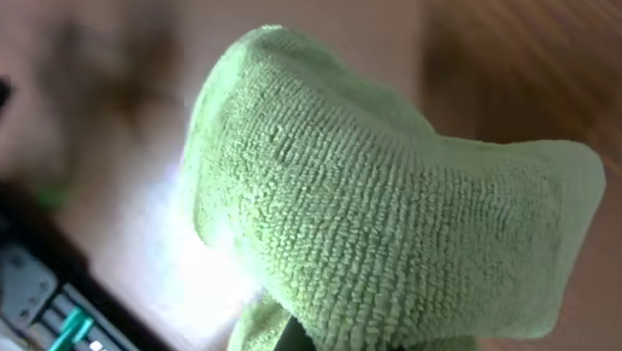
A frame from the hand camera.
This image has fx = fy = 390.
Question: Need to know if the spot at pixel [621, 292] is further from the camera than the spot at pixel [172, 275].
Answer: No.

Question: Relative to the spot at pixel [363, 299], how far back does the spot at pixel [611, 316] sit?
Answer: Approx. 8.8 in.

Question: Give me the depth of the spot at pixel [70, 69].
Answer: Approx. 14.7 in.

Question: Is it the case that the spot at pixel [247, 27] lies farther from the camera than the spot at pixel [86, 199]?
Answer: No.

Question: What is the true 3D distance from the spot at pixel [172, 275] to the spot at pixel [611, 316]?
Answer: Approx. 14.9 in.

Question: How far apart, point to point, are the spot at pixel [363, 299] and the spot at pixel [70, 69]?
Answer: Approx. 15.7 in.

